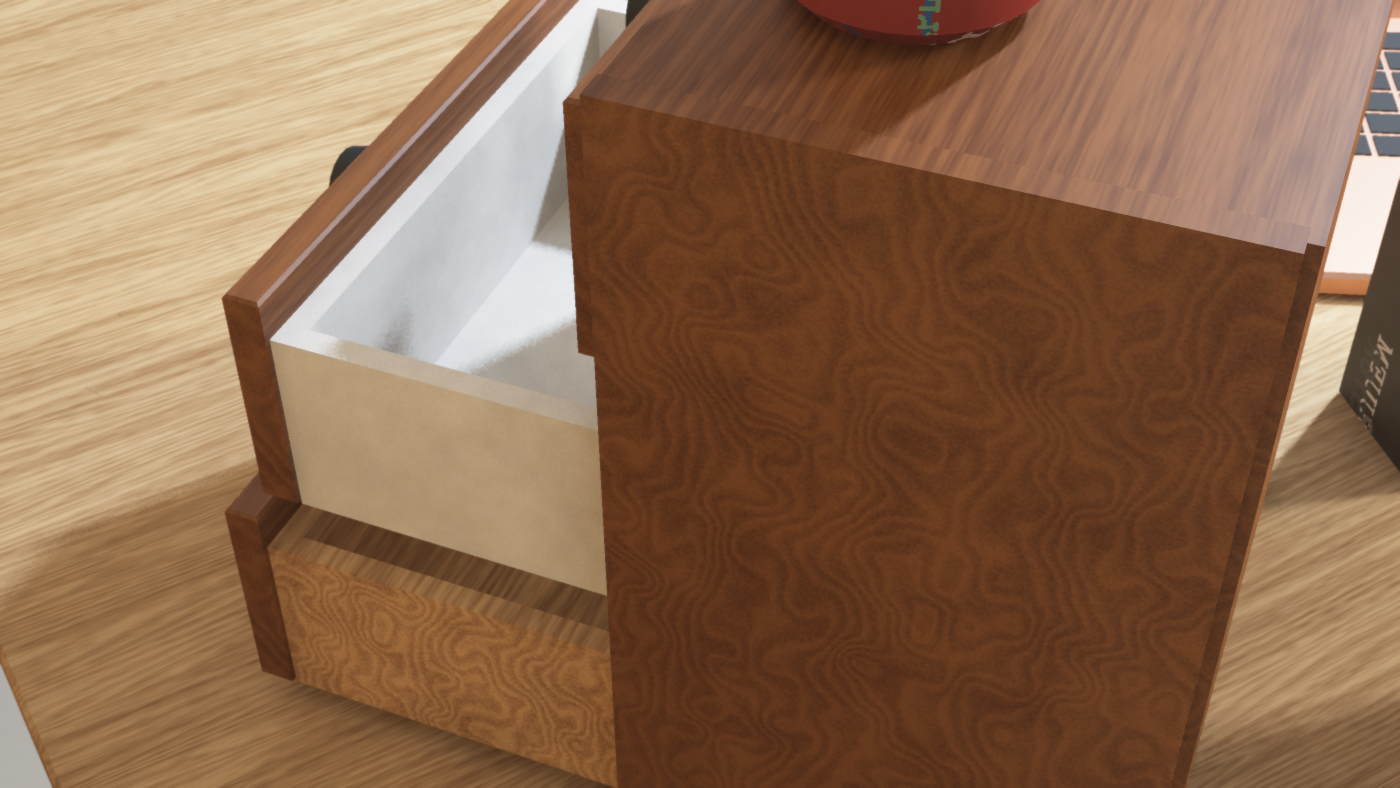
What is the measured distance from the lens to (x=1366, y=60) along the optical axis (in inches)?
16.80

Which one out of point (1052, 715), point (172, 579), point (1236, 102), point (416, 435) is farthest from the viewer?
point (172, 579)

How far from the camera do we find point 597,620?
656 millimetres

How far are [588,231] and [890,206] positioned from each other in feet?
0.250

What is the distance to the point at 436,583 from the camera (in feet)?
1.924

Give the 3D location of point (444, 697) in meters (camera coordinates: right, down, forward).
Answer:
(-0.082, 0.097, 0.612)

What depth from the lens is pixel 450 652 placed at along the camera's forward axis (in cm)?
59.5

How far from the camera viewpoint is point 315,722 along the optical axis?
0.639m

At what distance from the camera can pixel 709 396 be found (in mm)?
459

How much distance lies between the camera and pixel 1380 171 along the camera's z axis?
859 millimetres

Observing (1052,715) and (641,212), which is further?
(1052,715)

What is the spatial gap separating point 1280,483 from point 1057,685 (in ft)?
0.932

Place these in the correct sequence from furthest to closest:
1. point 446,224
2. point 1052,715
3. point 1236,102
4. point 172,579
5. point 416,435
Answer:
point 172,579, point 446,224, point 416,435, point 1052,715, point 1236,102

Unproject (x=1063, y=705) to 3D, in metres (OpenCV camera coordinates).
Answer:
(0.091, 0.078, 0.478)

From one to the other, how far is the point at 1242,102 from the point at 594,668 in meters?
0.261

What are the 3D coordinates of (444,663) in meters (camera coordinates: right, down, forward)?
(-0.080, 0.085, 0.600)

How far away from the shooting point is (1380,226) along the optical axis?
0.827 metres

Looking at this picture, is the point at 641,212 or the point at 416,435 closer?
the point at 641,212

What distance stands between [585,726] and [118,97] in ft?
1.610

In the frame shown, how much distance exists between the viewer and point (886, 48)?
43.2 centimetres

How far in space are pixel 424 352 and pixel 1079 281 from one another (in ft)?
0.897

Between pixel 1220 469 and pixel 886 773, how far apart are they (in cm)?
15.4
